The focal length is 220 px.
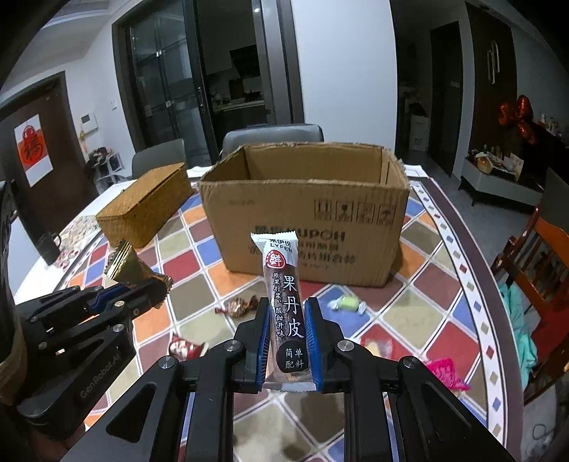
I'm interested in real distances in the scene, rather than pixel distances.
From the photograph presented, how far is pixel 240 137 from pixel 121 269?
27.77 inches

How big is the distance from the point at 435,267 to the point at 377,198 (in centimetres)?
19.2

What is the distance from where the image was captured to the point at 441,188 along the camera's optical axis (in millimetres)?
1871

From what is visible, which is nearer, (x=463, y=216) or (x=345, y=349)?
(x=345, y=349)

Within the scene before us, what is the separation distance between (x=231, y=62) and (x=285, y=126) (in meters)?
3.168

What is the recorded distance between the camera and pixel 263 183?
8.08 inches

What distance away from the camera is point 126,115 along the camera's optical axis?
128.3 centimetres

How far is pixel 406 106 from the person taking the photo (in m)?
2.554

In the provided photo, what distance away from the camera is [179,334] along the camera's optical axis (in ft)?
0.810

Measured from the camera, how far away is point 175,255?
0.370 metres

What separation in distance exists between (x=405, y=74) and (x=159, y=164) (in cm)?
384.8

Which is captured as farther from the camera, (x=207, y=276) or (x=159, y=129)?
(x=159, y=129)

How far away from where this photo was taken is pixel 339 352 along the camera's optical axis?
0.235ft

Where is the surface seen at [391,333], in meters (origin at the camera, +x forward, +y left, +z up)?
(0.222, -0.120, -0.104)

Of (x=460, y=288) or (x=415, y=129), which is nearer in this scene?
(x=460, y=288)

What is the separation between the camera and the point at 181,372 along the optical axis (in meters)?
0.061

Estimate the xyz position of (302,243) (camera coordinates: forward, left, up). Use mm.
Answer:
(247, -17, 1)
